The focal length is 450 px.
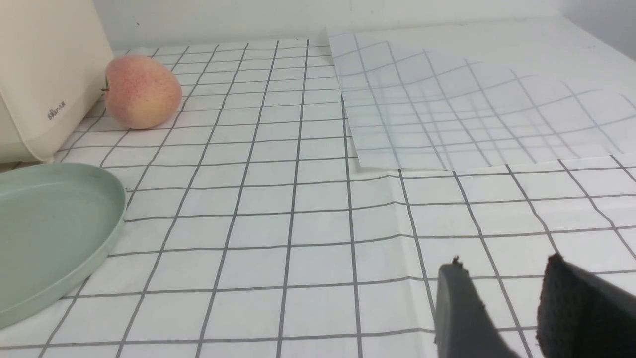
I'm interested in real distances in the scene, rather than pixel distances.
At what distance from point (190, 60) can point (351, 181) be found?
414mm

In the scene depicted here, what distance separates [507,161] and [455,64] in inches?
8.24

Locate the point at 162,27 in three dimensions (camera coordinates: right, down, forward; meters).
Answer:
(-0.270, -0.260, 0.740)

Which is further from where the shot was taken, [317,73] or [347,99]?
[317,73]

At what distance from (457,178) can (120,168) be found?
0.319 m

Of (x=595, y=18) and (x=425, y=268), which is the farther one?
(x=595, y=18)

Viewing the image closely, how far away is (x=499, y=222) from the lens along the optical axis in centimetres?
34.1

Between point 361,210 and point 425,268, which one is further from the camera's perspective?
point 361,210

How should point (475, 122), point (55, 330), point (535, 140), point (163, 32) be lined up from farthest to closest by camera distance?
point (163, 32) > point (475, 122) > point (535, 140) > point (55, 330)

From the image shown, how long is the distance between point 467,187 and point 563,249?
0.296ft

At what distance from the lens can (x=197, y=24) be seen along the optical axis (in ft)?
2.417

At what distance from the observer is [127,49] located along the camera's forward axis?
2.458 feet

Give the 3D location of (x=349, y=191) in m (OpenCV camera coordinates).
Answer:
(0.019, 0.004, 0.387)

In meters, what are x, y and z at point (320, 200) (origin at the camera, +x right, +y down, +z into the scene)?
(-0.006, 0.011, 0.379)

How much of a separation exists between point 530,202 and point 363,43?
366mm

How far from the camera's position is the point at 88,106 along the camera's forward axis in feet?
1.701

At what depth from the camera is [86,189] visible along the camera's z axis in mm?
410

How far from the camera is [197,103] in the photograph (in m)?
0.559

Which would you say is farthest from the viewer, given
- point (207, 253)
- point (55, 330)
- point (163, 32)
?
point (163, 32)

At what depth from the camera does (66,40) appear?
482 mm

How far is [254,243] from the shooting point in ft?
1.120

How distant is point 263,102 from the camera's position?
1.800 feet

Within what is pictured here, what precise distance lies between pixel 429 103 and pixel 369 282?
27.6 centimetres
